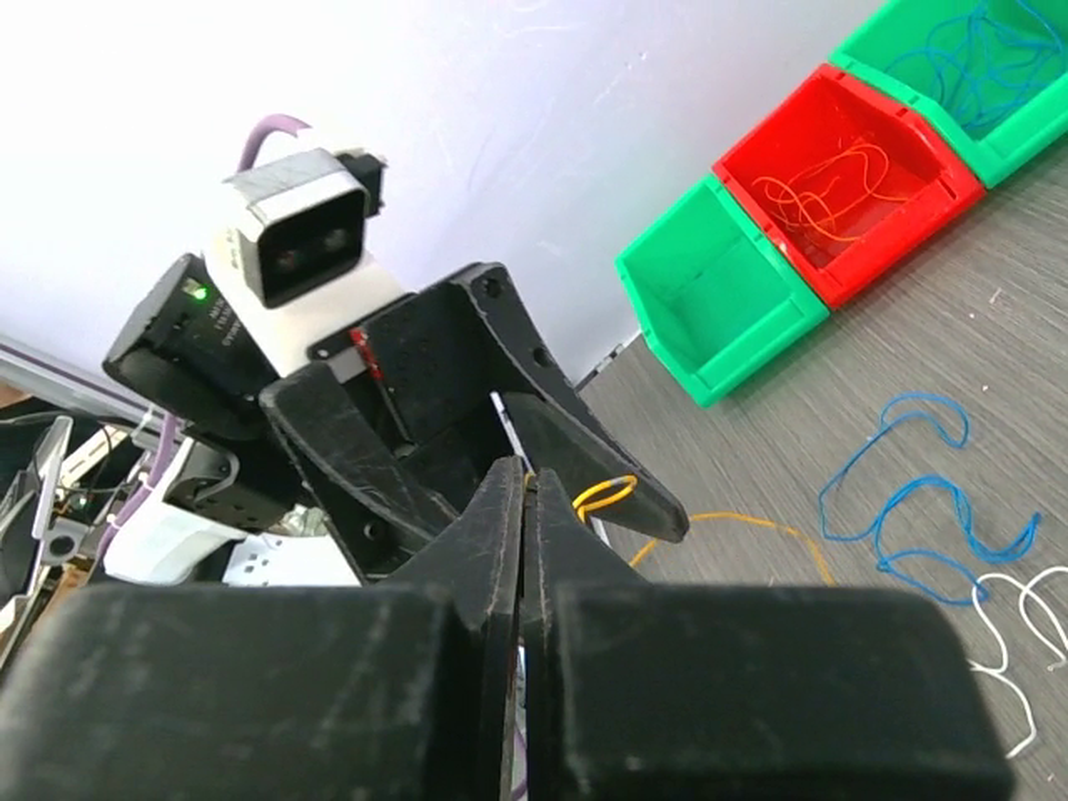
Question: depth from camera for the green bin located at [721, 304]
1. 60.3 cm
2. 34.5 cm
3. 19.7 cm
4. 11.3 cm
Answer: 1

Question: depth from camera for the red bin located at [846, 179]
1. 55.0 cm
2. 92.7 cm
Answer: 1

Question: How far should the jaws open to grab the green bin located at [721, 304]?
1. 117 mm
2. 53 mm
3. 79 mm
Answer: 1

